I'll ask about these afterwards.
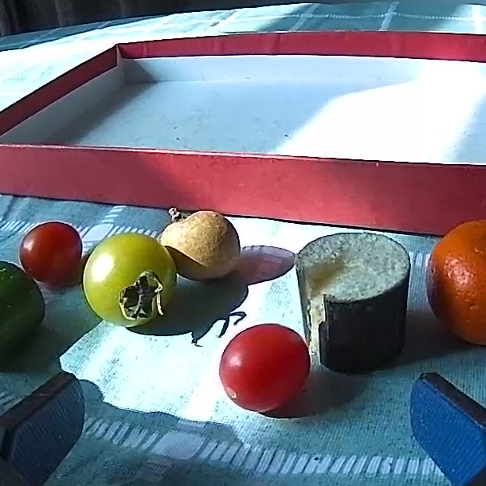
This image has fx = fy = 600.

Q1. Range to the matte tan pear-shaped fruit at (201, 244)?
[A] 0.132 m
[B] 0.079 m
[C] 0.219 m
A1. C

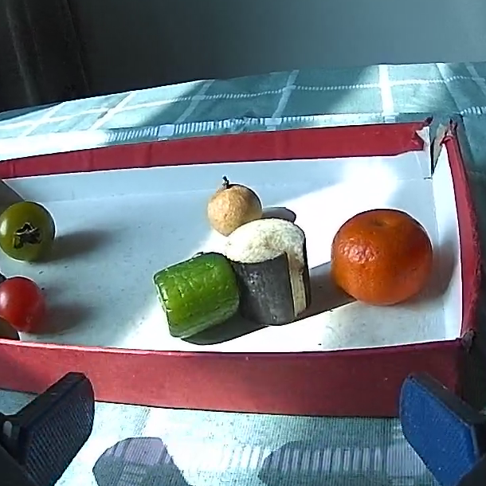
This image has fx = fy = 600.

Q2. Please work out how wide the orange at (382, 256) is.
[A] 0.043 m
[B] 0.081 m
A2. A

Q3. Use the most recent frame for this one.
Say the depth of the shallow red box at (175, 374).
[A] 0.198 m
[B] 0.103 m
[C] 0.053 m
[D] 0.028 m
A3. A

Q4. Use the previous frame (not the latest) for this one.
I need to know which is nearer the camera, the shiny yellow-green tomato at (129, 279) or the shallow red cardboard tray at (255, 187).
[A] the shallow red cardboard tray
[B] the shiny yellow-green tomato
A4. B

